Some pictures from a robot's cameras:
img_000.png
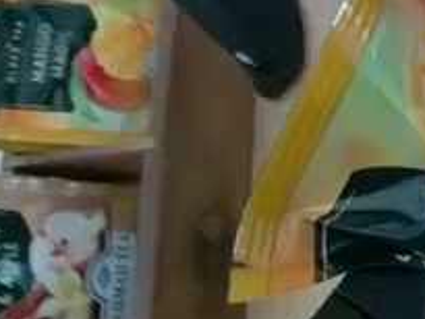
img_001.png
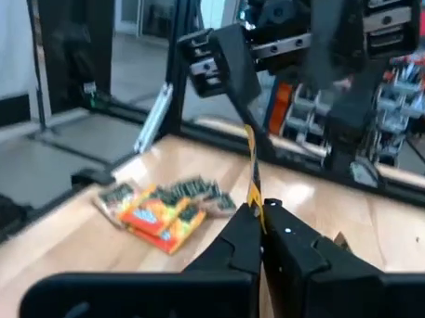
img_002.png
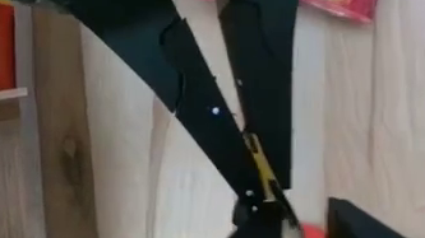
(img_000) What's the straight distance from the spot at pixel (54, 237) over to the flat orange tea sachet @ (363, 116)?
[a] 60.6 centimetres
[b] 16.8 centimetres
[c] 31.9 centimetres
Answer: [b] 16.8 centimetres
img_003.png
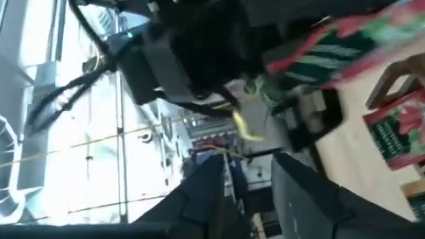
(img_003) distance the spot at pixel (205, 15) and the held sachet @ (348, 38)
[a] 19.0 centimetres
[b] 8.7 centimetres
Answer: [b] 8.7 centimetres
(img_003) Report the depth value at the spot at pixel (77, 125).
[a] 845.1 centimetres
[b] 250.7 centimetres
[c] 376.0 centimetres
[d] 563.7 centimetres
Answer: [c] 376.0 centimetres
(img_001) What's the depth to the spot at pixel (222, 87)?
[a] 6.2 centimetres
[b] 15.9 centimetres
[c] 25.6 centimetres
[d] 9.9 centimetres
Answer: [c] 25.6 centimetres
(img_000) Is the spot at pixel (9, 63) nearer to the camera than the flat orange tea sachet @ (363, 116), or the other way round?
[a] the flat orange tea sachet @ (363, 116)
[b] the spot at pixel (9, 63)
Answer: [a] the flat orange tea sachet @ (363, 116)
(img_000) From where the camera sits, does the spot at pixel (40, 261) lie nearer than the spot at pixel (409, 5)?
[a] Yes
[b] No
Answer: [b] No
